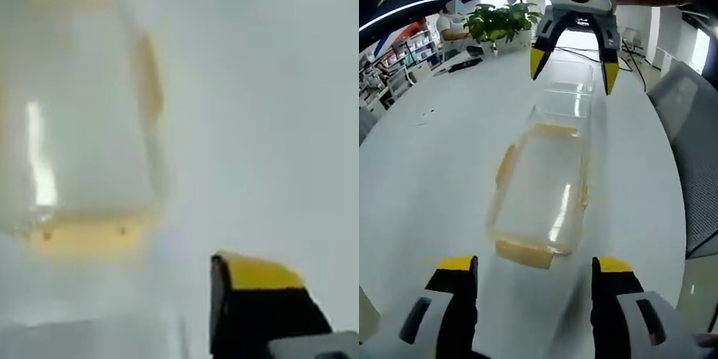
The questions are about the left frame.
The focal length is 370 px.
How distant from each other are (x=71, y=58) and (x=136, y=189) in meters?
0.100

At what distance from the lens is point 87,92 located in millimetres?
230

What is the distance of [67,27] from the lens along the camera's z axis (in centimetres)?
24.3

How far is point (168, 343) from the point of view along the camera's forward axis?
0.650 feet

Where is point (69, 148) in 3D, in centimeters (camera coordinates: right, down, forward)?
(-6.5, -1.8, 21.4)

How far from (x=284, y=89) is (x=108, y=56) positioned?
0.143m

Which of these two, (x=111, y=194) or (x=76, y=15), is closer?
(x=111, y=194)

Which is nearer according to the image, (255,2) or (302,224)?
(302,224)

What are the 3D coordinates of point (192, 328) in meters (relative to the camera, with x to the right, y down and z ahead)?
(0.013, 0.086, 0.205)

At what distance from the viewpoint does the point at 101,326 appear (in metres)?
0.189

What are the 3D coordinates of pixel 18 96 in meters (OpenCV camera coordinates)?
(-0.100, -0.051, 0.213)

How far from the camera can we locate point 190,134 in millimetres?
245

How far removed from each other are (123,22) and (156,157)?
0.362 feet

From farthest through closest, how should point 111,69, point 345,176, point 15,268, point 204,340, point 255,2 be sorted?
point 255,2 → point 345,176 → point 111,69 → point 204,340 → point 15,268

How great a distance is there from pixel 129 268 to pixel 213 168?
84 millimetres

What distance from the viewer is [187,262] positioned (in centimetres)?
21.6

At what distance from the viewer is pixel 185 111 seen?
0.819 ft

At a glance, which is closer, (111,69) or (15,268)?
(15,268)

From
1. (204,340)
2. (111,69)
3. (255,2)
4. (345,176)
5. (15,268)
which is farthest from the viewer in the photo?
(255,2)

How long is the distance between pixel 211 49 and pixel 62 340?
0.740 feet

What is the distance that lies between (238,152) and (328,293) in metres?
0.122

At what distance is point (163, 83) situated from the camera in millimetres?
251

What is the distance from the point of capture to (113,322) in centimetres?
19.2
